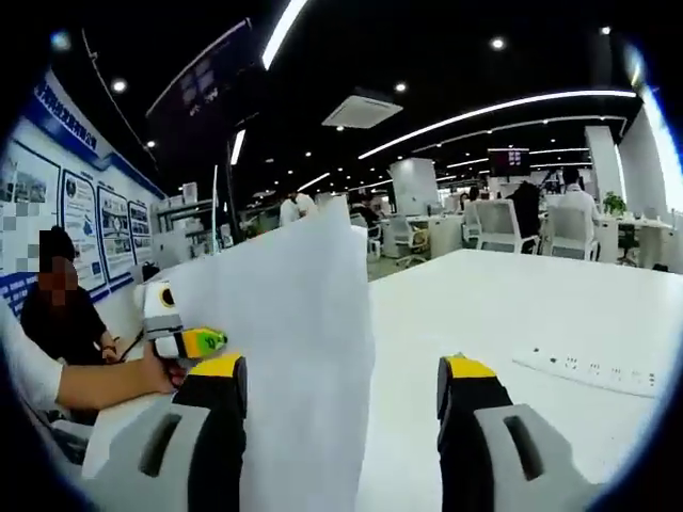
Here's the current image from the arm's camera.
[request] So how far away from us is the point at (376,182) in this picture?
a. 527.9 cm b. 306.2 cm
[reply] a
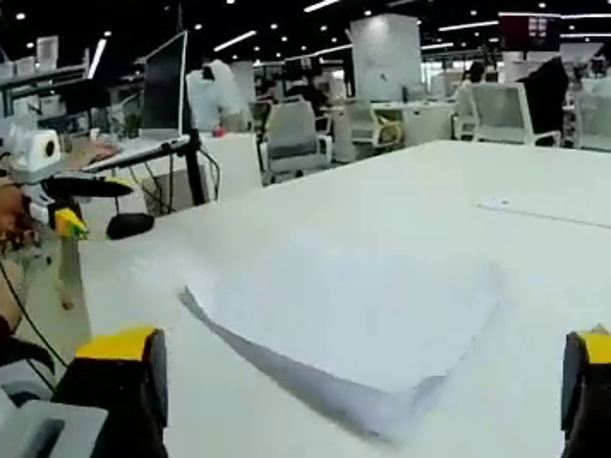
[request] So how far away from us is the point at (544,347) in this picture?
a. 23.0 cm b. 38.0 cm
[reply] a
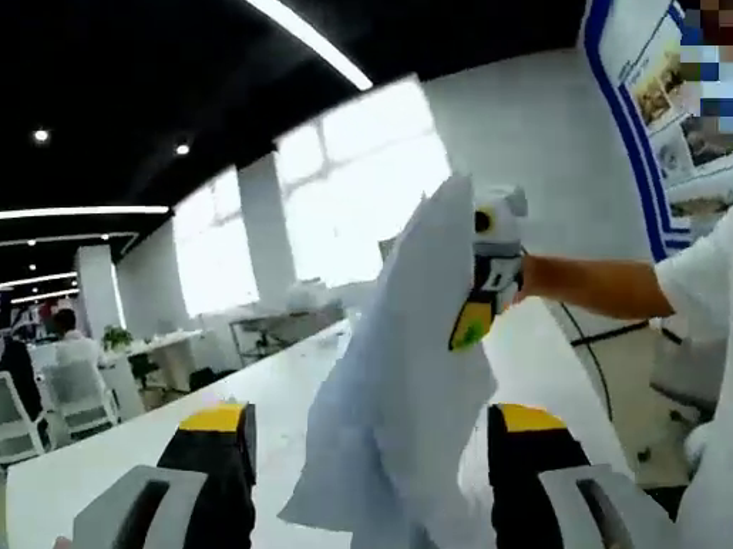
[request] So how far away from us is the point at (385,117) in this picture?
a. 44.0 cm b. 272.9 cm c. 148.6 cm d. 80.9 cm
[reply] b
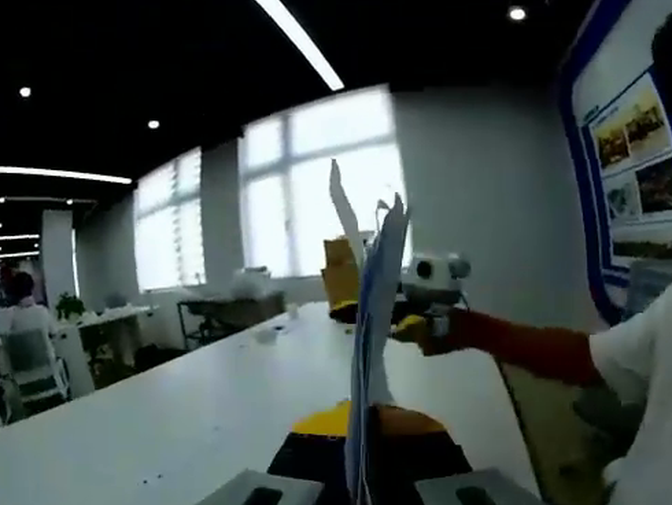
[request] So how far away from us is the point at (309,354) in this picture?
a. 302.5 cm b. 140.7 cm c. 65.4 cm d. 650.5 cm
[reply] c
